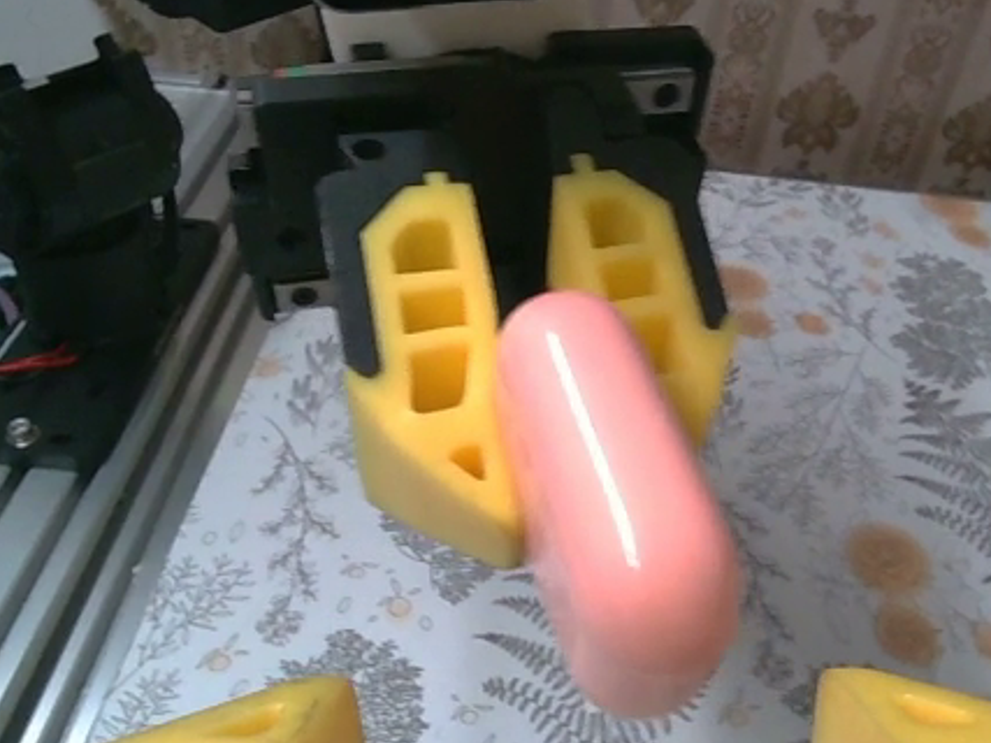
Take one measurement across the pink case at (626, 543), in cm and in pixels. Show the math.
True span ≈ 5.8 cm
Opposite edges: (535, 300), (686, 700)
Apparent span = √((686 - 535)² + (700 - 300)²) = 428 px
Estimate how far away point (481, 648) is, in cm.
36.7
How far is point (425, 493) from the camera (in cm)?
14.4
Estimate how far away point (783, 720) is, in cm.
35.7
